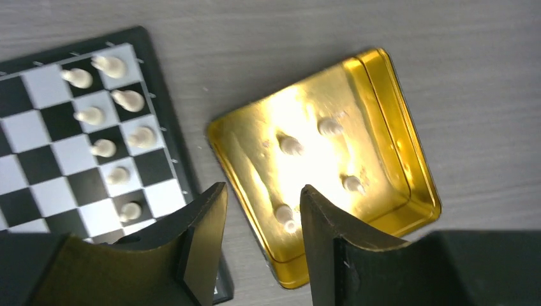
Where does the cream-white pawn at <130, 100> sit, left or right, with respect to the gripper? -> My answer: left.
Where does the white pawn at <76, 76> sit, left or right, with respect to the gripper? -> My answer: left.
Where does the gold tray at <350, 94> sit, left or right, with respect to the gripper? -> My answer: right.
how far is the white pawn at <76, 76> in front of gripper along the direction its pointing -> Looks like 122 millimeters.
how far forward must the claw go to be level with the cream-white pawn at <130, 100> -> Close to 105 millimeters.
